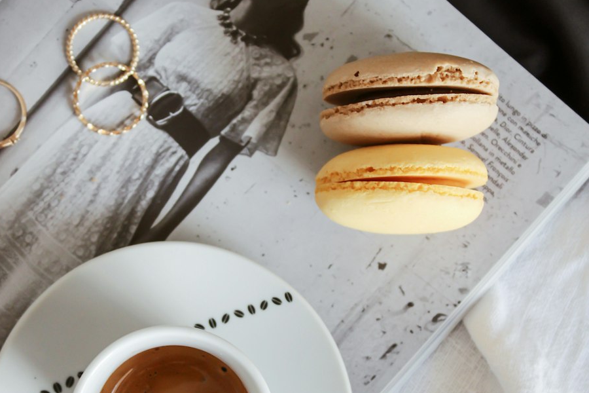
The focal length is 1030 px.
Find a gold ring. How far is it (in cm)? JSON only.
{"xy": [88, 78], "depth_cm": 32.0}
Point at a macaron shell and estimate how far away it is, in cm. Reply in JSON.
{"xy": [410, 120], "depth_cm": 29.2}
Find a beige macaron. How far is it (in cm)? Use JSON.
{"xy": [410, 100], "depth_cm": 29.1}
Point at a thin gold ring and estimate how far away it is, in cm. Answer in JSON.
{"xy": [132, 41], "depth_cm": 32.2}
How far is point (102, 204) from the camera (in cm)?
32.2
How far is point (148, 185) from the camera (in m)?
0.323
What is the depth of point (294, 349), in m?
0.305
